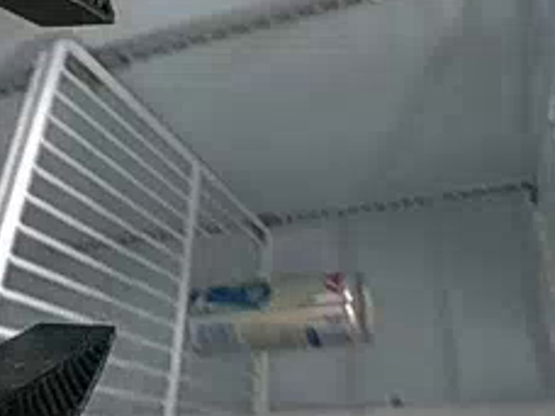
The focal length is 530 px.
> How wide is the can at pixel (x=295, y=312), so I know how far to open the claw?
around 4.9 cm
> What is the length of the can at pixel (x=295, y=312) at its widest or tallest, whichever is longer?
around 13.4 cm
